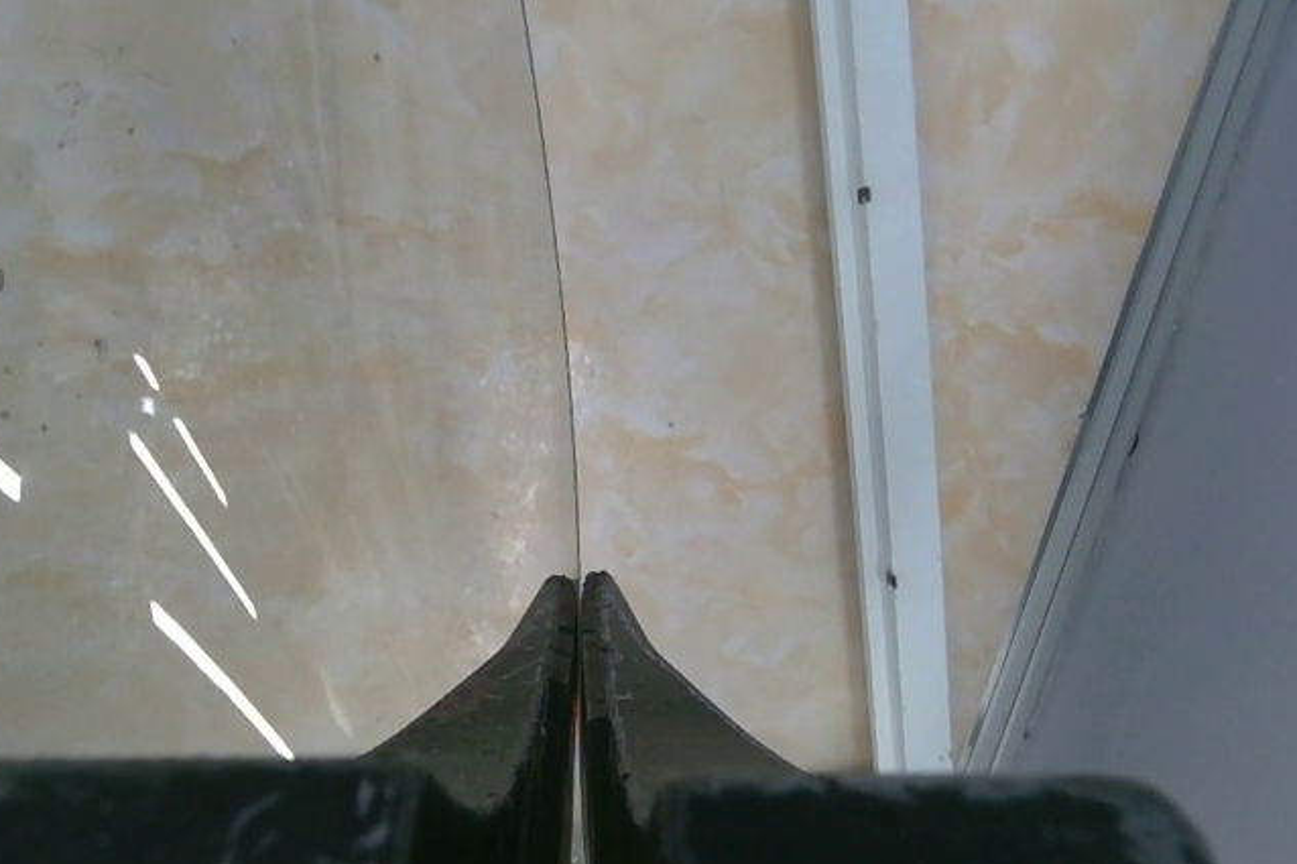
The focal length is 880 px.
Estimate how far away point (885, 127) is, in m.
0.248
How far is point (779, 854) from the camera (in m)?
0.031
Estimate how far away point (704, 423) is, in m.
0.282
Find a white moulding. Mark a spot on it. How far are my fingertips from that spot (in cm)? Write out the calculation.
Where the fingertips would meet: pixel (580, 597), depth ≈ 14.9 cm
White moulding: pixel (865, 51), depth ≈ 24.3 cm
Ahead = object depth - fingertip depth = 24.3 - 14.9 = 9.4 cm
Right of the fingertips ≈ 7.6 cm
Down from the fingertips ≈ -13.8 cm
Total distance = sqrt(ahead^2 + right^2 + down^2) = sqrt(9.4^2 + 7.6^2 + (-13.8)^2) = 18.3 cm
